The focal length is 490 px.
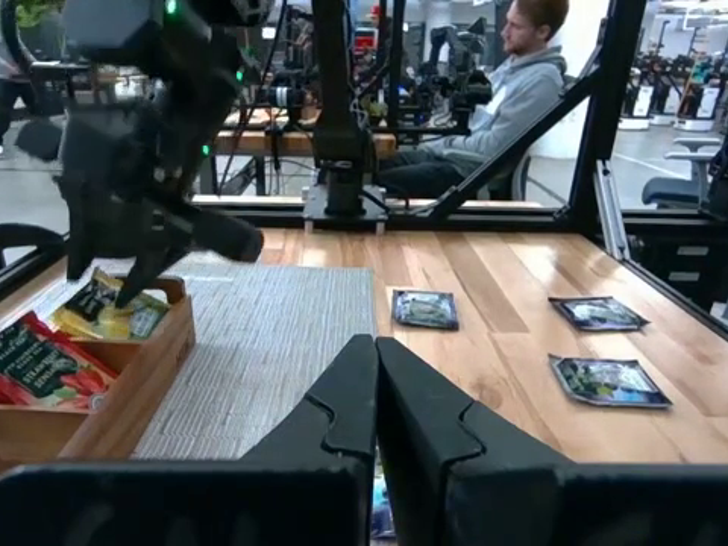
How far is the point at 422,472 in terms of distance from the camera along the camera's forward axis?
0.230 ft

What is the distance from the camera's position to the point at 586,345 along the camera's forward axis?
46.7 cm

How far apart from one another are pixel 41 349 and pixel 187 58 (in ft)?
0.710

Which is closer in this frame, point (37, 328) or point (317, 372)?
point (37, 328)

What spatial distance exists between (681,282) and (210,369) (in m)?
0.752

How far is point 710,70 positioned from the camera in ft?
12.906

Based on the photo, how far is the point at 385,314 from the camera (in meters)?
0.506

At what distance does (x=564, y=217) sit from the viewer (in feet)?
2.522

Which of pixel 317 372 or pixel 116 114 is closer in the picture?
pixel 116 114

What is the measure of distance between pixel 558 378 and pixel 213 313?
327 millimetres

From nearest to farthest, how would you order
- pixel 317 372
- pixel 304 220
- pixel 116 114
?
pixel 116 114, pixel 317 372, pixel 304 220

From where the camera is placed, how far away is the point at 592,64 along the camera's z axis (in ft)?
2.255

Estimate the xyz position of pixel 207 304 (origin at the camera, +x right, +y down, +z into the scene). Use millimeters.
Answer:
(-165, 33, 508)

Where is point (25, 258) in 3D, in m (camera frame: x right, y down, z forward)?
(-0.407, -0.017, 0.564)

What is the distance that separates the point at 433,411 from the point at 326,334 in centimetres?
39.5

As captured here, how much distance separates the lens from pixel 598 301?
0.550 metres

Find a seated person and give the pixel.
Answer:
[533, 76]

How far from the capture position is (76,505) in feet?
0.109
